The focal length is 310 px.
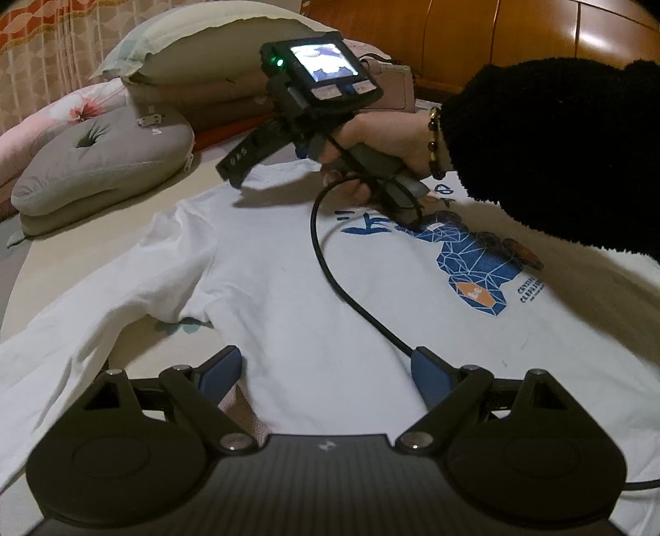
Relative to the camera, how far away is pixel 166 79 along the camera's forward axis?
43.5cm

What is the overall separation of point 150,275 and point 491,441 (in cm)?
25.0

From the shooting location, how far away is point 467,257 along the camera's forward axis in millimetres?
221

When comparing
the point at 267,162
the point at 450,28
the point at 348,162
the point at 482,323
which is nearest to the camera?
the point at 482,323

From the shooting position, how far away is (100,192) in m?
0.311

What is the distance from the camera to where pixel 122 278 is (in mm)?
220

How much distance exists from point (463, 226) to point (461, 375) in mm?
187

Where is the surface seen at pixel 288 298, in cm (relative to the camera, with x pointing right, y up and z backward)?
(-2.4, -1.3, -19.7)

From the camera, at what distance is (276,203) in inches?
11.60

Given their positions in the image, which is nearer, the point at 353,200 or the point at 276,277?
the point at 276,277

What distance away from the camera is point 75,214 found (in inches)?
11.92

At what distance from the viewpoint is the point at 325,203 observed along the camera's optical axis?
29.0 centimetres

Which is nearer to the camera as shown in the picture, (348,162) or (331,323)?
(331,323)

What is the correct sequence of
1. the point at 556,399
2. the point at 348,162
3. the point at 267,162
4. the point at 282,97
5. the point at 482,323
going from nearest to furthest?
the point at 556,399 < the point at 482,323 < the point at 282,97 < the point at 348,162 < the point at 267,162

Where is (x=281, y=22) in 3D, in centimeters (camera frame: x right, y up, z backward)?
(-8.4, 47.6, -42.1)

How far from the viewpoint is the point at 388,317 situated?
0.180 meters

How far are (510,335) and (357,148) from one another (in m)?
0.183

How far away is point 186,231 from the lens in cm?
26.7

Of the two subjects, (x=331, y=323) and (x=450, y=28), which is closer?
(x=331, y=323)

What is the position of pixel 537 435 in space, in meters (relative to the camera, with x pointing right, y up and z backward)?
(0.049, -0.037, -0.052)

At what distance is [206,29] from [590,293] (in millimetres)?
598

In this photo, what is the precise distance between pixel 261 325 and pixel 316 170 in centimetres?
23.7

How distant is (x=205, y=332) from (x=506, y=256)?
0.761 ft
